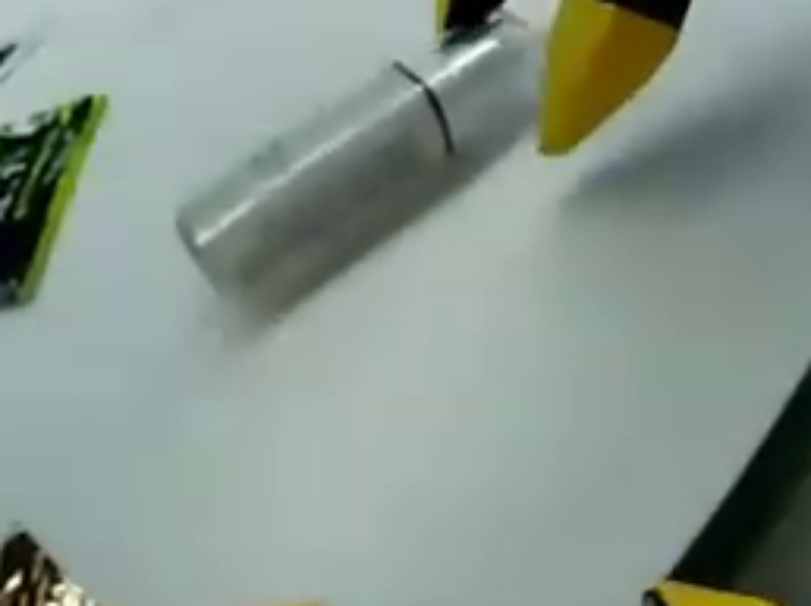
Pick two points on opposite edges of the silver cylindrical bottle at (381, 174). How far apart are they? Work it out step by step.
Actual span ≈ 4.2 cm
Edges: (333, 102), (410, 217)
Span in the image = √((410 - 333)² + (217 - 102)²) = 138 px
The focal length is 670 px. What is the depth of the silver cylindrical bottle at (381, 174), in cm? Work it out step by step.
Depth = focal length × actual span / span in the image = 670 × 4.2 / 138 = 20.4 cm
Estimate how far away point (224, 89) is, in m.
0.251
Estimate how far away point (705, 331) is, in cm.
16.4
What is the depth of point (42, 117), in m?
0.271
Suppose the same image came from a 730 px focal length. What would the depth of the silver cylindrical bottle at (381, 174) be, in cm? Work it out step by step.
Depth = focal length × actual span / span in the image = 730 × 4.2 / 138 = 22.2 cm
